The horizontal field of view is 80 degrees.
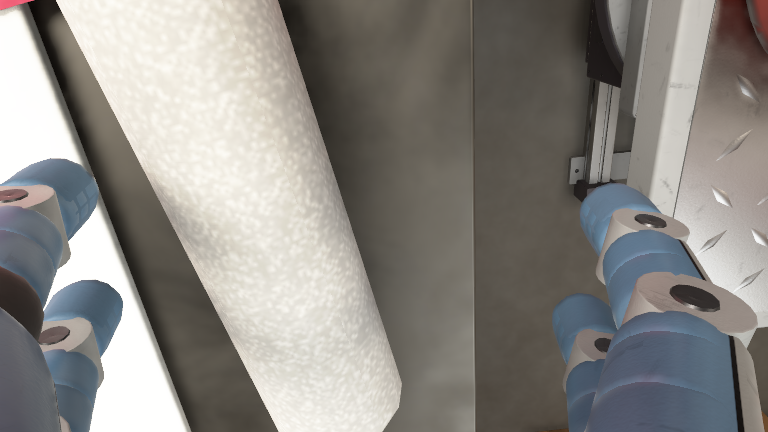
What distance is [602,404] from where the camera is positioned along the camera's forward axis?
0.060m

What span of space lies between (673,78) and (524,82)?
0.712 meters

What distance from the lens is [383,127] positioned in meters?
0.180

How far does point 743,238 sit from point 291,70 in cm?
26.0

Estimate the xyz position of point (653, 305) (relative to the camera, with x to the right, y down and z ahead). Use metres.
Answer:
(0.043, 0.014, 0.074)

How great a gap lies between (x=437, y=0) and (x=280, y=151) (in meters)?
0.081

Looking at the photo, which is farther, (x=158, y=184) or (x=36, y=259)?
(x=158, y=184)

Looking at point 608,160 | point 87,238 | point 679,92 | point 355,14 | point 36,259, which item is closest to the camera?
point 36,259

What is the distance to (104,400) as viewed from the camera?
0.725 ft

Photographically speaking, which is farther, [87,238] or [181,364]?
[181,364]

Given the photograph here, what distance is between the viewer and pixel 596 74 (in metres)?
0.774

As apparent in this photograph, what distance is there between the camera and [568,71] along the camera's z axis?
0.883m

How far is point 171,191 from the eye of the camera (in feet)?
0.432

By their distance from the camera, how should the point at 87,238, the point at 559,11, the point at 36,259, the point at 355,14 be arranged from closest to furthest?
the point at 36,259, the point at 355,14, the point at 87,238, the point at 559,11

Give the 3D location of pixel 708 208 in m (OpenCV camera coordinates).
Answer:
(0.172, -0.004, 0.244)

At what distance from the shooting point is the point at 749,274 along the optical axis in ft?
0.867

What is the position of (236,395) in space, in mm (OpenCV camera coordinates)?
(-75, 91, 235)

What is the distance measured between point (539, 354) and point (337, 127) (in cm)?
115.2

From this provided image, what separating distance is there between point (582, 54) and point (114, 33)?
916mm

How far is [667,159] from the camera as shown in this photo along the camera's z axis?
23.2cm

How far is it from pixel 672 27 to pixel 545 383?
1.183 m

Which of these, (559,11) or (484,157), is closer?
(559,11)

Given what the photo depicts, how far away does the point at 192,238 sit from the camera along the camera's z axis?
0.456 feet
